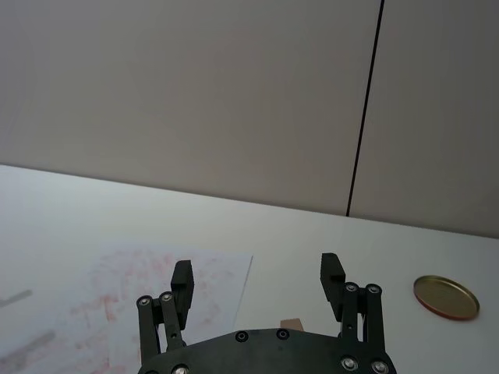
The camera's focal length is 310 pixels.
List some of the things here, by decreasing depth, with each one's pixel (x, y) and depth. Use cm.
- gold jar lid: [446, 298], 36.1 cm
- brown cardboard piece: [295, 324], 31.9 cm
- white paper sheet: [95, 328], 30.0 cm

